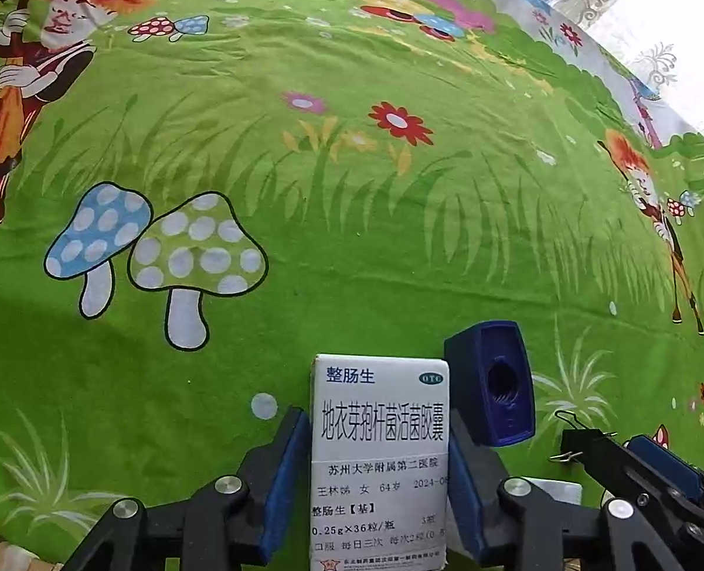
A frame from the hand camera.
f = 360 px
Input: Estimate how far the spot at pixel column 421, row 205 lies from the spot at pixel column 327, row 183 in the physical scene. Answer in mm.
Output: 49 millimetres.
Input: what is distance of the spot at pixel column 70, row 389 to the camera
Answer in mm.
Output: 103 millimetres.
Input: Assess if the spot at pixel column 421, row 205 is at a larger distance from the camera than the spot at pixel column 197, row 250.
Output: Yes.
Input: Say which is more distant from the camera: the spot at pixel column 376, row 93 or the spot at pixel column 327, row 183.
Output: The spot at pixel column 376, row 93.
Input: Let me check the distance from the spot at pixel column 423, row 188 to the spot at pixel column 70, row 389. Answer in mm.
Output: 190 millimetres.
Input: What's the distance to the spot at pixel column 423, row 188 from the camera position? Answer in mm.
Output: 187 millimetres.
Input: What is the distance between the camera and the spot at pixel column 634, row 346? Answer in mm.
Output: 202 millimetres.
